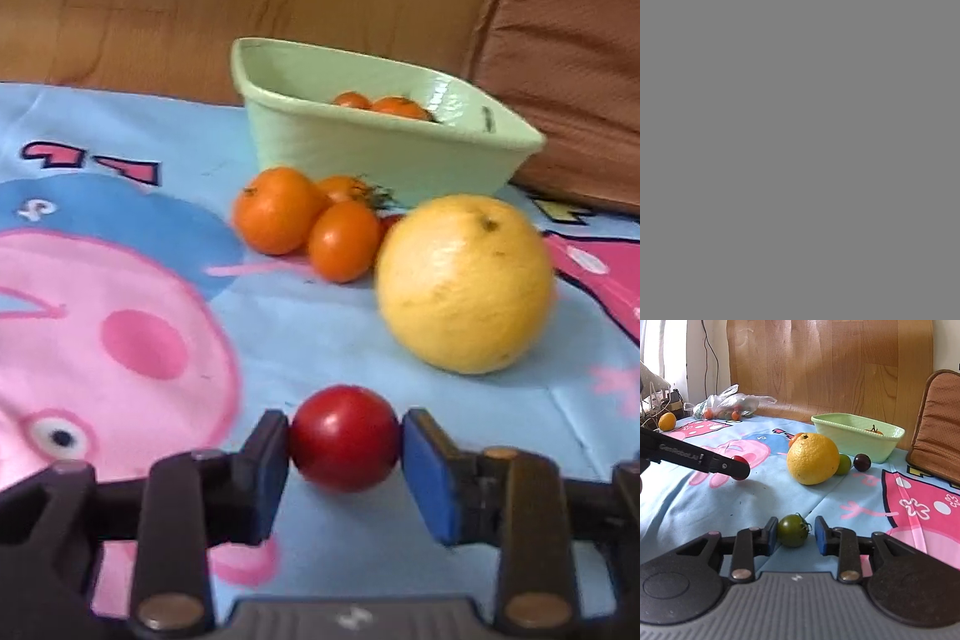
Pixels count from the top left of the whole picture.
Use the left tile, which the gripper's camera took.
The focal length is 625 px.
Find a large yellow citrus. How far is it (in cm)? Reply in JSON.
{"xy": [464, 283], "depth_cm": 19.8}
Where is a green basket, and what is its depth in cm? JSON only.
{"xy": [381, 133], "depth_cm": 29.3}
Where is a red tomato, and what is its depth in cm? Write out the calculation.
Position in the image: (344, 448)
Endpoints: (343, 493), (347, 385)
Span in pixels = √((347 - 343)² + (493 - 385)²) = 108 px
True span ≈ 2.7 cm
Depth = focal length · true span / span in pixels = 625 · 2.7 / 108 = 15.6 cm
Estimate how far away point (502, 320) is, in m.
0.205
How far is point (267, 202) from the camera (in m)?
0.247
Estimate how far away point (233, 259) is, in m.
0.253
